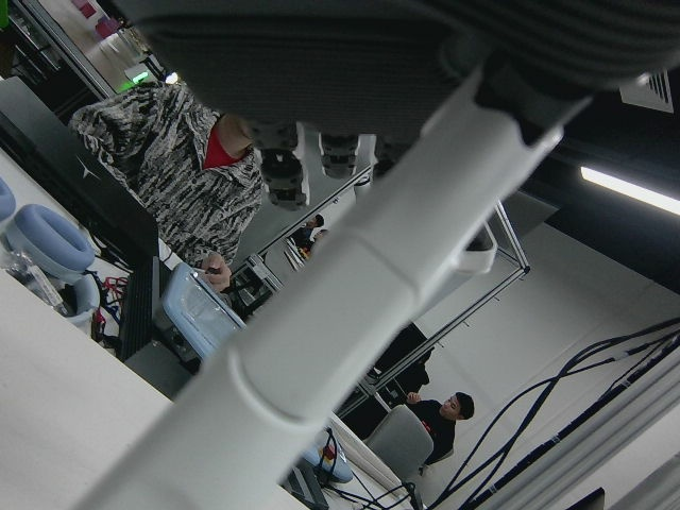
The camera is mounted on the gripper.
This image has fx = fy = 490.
Query: How far apart are the point at (381, 473) and the point at (251, 346) in real space, point to point in inches? Return JSON.
Result: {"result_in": 56.9}
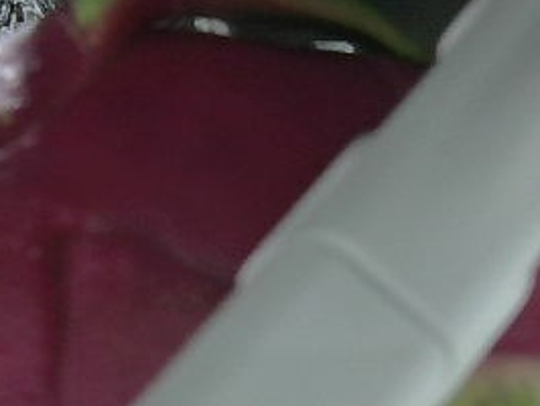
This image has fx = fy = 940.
Query: How far apart are the point at (199, 360) and the point at (102, 41) in real space, point to point in inches? Return JSON.
Result: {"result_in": 1.7}
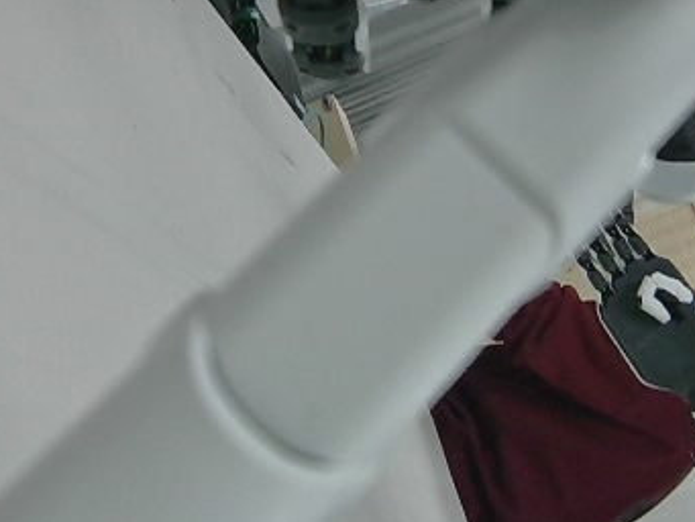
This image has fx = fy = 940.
Query: How far apart are the point at (1, 459) and the point at (223, 323) in real space, point to point in inches? Return JSON.
Result: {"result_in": 12.3}
